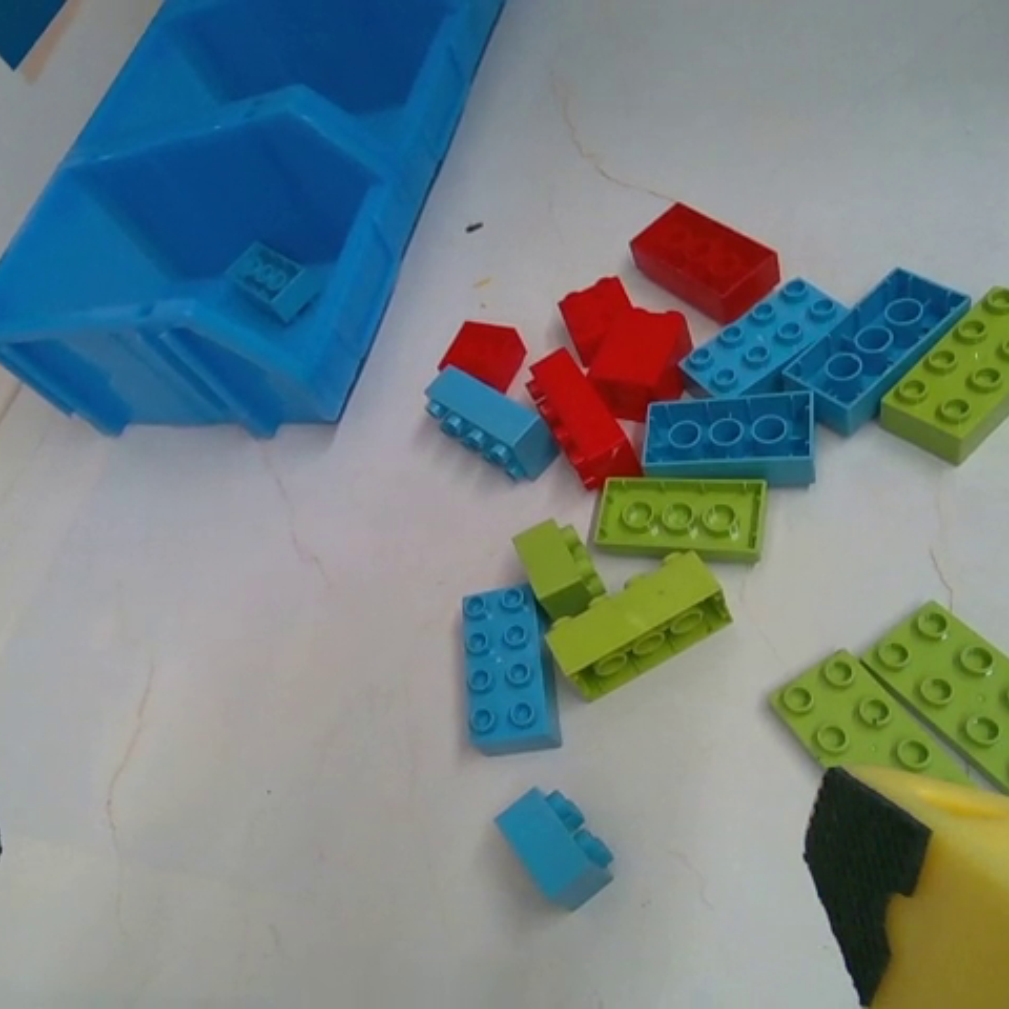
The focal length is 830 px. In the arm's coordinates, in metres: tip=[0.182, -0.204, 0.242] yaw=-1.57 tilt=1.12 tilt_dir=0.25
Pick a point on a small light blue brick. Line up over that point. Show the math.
Small light blue brick: at (553, 848)
Spot straight below the gripper: (723, 979)
Offset right in the image ≈ -0.041 m
Offset up in the image ≈ 0.038 m
Image right, in the arm's axes = (cos(yaw), sin(yaw)) = (cos(-1.57), sin(-1.57)) = (0.001, -1.000)
Image up, in the arm's axes = (-sin(yaw), cos(yaw)) = (1.000, 0.001)
Move = offset right · image right + offset up · image up = -0.041 · (0.001, -1.000) + 0.038 · (1.000, 0.001) = (0.038, 0.041) m
Goal = tip + move = (0.182, -0.204) + (0.038, 0.041) = (0.220, -0.163) m
Length of the move = √(0.038² + 0.041²) = 0.056 m
Lined up to begin with (within 0.02 m)? 0.056 ≥ 0.02, so no
